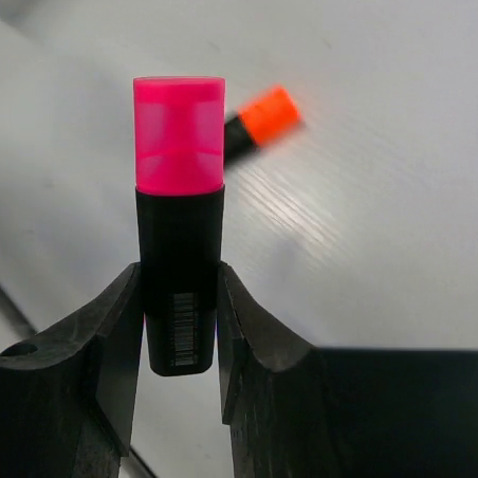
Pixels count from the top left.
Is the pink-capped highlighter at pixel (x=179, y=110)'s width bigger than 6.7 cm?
no
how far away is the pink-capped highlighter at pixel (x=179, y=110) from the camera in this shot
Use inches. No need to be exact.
The camera is 5 in from the pink-capped highlighter at pixel (x=179, y=110).
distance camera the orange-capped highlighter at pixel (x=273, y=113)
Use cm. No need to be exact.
The orange-capped highlighter at pixel (x=273, y=113) sits about 26 cm away.
